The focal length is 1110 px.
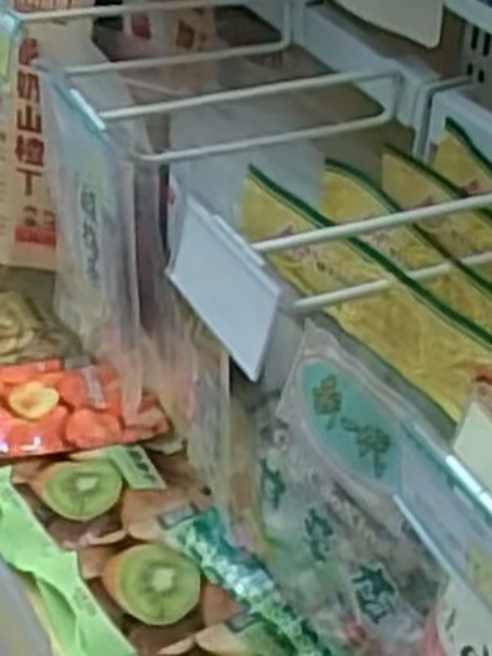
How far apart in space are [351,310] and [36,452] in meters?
0.413

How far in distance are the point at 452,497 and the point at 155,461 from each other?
1.811 feet

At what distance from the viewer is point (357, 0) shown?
0.603m

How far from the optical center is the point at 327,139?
2.037ft

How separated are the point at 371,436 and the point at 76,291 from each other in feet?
1.116

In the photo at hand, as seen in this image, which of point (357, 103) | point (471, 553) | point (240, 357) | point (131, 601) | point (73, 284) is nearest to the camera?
point (471, 553)

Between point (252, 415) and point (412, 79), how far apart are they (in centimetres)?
21.6

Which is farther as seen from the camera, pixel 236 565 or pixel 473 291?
pixel 236 565

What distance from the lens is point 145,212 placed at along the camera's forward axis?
67.9 cm

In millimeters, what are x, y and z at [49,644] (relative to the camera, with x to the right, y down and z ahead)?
(-124, 199, 741)

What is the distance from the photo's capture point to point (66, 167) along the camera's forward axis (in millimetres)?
747

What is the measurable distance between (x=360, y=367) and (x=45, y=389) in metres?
0.430

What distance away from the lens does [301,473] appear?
0.590 meters

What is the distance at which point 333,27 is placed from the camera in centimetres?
71.2

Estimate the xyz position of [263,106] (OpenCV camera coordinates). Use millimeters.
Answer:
(10, -135, 665)

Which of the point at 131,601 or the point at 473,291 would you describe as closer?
the point at 473,291

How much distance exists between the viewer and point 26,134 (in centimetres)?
81.6

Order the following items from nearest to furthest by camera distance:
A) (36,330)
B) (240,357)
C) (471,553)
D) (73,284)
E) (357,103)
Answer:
(471,553) → (240,357) → (357,103) → (73,284) → (36,330)

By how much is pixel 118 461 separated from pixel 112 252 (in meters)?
0.222

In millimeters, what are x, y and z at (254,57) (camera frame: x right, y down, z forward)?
(5, -182, 730)

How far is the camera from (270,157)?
627mm

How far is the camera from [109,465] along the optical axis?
2.773 feet

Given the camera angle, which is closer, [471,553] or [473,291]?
[471,553]
